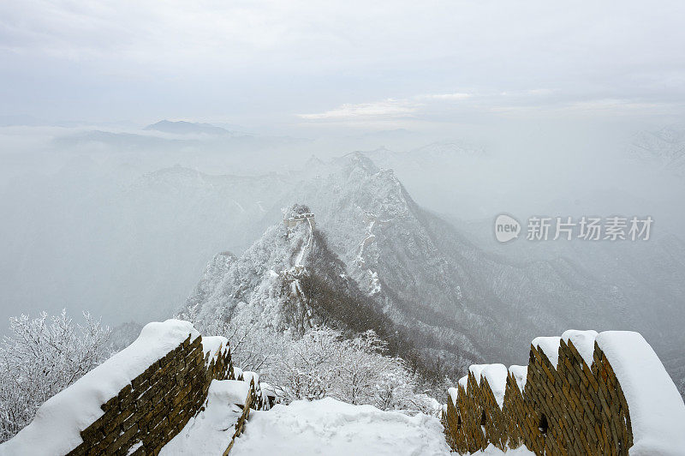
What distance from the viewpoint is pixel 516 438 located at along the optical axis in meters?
3.99

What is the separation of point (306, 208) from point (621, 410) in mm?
56937

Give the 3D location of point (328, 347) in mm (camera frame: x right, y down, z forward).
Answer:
(-611, 5166, 15031)

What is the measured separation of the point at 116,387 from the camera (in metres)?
3.71

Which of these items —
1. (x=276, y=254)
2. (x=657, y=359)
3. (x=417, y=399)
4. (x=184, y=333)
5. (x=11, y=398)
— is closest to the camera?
(x=657, y=359)

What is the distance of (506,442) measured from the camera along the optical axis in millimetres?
4203

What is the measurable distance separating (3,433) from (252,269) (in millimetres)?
41364

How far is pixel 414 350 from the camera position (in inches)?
1811

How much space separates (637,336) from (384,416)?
15.5 ft

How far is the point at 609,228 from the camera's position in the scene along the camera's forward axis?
35.1 metres

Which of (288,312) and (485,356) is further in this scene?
(485,356)

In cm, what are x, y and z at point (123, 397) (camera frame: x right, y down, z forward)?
(-238, 184, 379)

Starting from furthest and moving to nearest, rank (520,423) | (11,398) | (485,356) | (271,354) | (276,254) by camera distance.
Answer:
(485,356) > (276,254) > (271,354) > (11,398) > (520,423)

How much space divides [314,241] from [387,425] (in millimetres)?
44068

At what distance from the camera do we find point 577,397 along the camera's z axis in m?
2.92

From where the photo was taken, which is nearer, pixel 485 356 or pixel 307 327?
pixel 307 327

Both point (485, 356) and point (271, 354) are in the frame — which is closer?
point (271, 354)

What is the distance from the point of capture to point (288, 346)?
18.6 metres

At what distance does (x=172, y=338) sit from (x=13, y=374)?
9.85 metres

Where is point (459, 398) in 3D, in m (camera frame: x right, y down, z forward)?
(2.09, 3.04, 6.22)

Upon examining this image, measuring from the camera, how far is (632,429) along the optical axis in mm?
2096

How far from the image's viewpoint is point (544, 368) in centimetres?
355

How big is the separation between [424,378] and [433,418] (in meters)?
27.1
